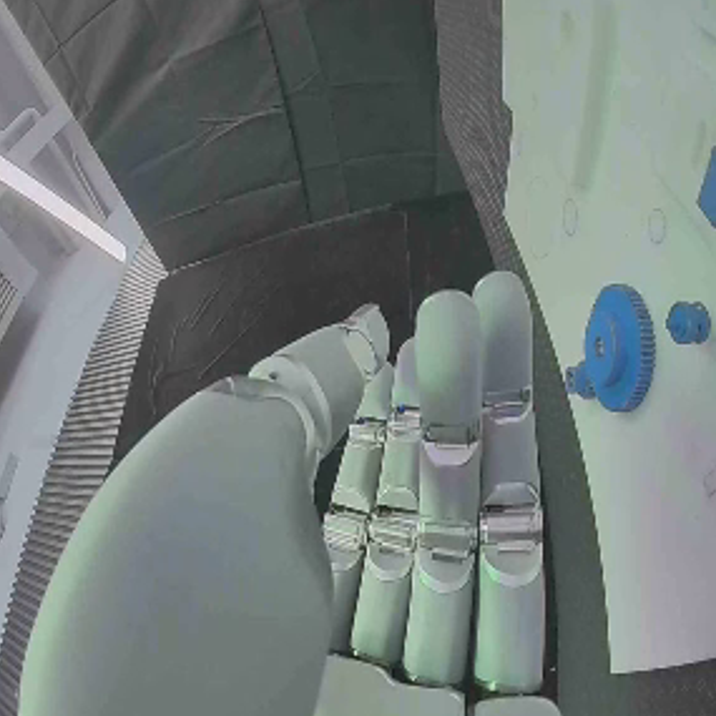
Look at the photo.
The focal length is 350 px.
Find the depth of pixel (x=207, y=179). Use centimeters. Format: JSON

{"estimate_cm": 116.3}

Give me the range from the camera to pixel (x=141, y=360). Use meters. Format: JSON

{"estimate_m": 1.132}

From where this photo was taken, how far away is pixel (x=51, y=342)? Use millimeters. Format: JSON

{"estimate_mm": 1396}

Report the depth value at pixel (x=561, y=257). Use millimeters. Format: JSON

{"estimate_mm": 261}

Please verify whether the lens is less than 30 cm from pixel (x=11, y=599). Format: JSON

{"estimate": false}

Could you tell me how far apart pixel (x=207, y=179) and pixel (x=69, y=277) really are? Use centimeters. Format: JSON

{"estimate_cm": 145.0}

